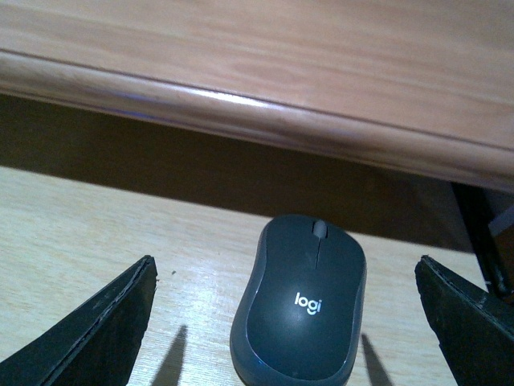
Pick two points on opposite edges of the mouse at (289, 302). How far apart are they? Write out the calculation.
Physical size ≈ 5.4 cm
Endpoints: (241, 297), (362, 310)
Apparent size = √((362 - 241)² + (310 - 297)²) = 122 px
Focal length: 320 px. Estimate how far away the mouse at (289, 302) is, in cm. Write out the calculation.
Depth = focal length · physical size / apparent size = 320 · 5.4 / 122 = 14.2 cm
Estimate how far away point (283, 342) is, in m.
0.13
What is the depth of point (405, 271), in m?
0.18
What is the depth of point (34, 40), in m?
0.15
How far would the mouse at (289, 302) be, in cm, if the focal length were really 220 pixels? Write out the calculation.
Depth = focal length · physical size / apparent size = 220 · 5.4 / 122 = 9.7 cm
